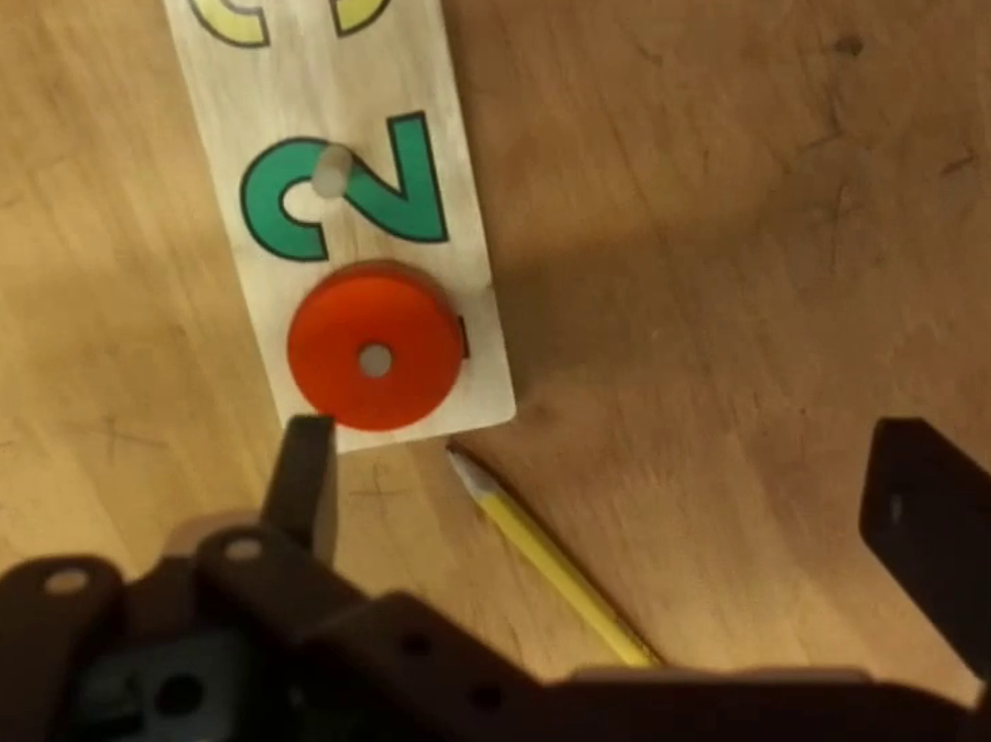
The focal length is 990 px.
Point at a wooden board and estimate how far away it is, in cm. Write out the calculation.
Position in the image: (304, 80)
Endpoints: (202, 144), (457, 96)
Size in pixels = √((457 - 202)² + (144 - 96)²) = 259 px
Actual size ≈ 5.3 cm
Depth = focal length · actual size / size in pixels = 990 · 5.3 / 259 = 20.3 cm
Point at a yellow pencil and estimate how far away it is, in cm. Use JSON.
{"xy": [556, 571], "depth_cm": 24.4}
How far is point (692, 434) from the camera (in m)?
0.24
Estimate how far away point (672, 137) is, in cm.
21.4
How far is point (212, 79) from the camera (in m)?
0.20
